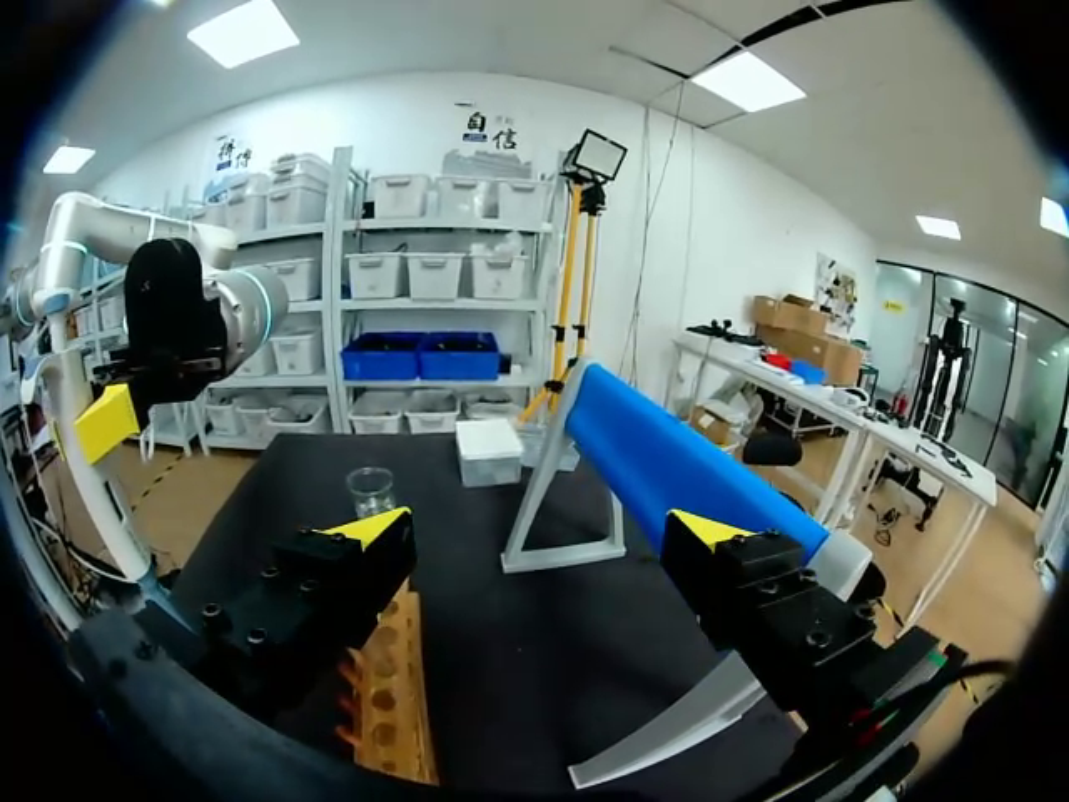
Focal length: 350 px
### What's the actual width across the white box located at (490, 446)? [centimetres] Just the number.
10.8

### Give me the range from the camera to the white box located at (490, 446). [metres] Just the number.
0.585

